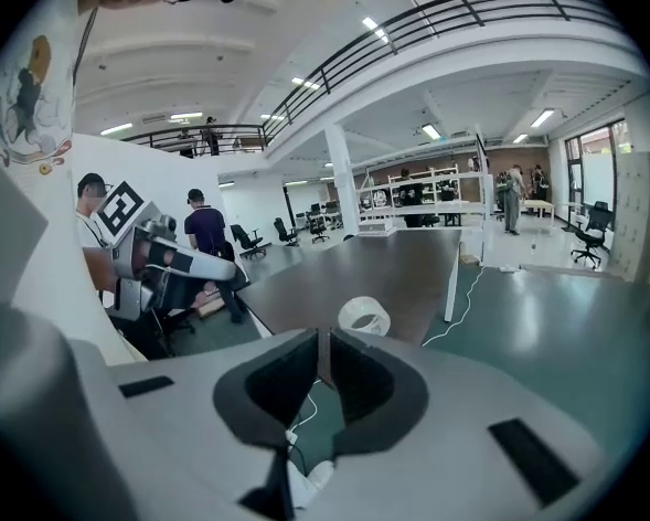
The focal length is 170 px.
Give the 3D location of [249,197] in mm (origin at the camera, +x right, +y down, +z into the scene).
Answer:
(-2610, -2187, 5234)

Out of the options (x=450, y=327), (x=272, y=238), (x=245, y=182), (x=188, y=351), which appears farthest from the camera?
(x=272, y=238)

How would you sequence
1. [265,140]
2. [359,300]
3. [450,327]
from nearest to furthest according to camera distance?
[359,300]
[450,327]
[265,140]

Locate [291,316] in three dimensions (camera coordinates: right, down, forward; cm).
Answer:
(-11.8, 20.1, 58.0)

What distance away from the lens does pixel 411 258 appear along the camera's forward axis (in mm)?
789

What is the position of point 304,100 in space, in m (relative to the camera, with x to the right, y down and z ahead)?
(-0.475, -3.697, 2.897)

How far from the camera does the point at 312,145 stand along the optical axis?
355.8 centimetres

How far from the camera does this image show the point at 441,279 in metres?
0.545

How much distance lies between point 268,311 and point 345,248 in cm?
74.2

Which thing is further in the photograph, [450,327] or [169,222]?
[450,327]

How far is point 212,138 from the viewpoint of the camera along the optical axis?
3399 millimetres

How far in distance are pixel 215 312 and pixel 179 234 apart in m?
1.364

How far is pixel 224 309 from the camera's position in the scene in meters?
2.416

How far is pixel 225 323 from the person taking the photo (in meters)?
2.055

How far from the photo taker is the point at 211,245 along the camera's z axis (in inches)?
70.44

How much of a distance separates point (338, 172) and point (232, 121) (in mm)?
5812

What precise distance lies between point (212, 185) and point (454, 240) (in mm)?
3265

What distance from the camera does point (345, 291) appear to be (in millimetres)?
651

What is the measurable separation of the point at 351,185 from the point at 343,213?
567 mm

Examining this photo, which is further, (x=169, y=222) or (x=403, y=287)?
(x=403, y=287)

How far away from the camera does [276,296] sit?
74.5cm

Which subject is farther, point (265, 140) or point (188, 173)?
point (265, 140)

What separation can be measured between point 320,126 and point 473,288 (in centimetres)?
370.3
